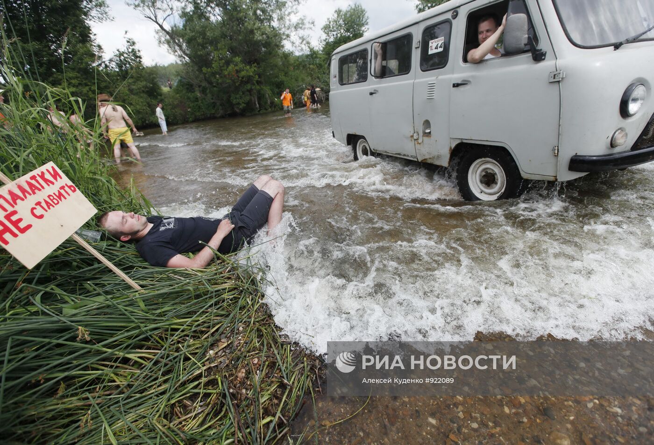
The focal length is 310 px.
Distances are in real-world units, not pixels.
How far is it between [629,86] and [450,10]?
78.3 inches

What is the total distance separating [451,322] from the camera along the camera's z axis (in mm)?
2320

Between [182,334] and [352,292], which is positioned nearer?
[182,334]

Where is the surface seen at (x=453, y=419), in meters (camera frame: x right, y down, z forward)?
(0.71, 1.10, 1.73)

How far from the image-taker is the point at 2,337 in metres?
1.57

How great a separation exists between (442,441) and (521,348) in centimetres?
88

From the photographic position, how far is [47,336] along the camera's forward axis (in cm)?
175

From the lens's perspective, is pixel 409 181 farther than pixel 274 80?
No

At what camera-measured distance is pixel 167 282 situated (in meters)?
2.44

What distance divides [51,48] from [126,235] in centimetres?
2184

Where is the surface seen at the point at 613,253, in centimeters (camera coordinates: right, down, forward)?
(254, 28, 275)

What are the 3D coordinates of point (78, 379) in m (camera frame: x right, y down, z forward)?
(-1.39, 0.88, 1.74)

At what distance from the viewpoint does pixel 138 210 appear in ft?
12.0

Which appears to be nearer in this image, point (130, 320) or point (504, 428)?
point (504, 428)

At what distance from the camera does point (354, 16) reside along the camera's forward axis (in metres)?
43.6

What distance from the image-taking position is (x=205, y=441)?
5.42 ft

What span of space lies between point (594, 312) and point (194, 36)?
31102mm

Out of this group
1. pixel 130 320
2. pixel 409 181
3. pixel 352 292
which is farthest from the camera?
pixel 409 181

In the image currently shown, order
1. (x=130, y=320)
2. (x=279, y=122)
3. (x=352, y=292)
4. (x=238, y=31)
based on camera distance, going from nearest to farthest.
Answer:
(x=130, y=320) → (x=352, y=292) → (x=279, y=122) → (x=238, y=31)

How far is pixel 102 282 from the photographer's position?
2.29 meters

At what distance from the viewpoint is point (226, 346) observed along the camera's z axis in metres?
2.17

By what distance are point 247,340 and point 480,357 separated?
5.23 ft

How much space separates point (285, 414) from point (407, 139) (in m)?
3.95
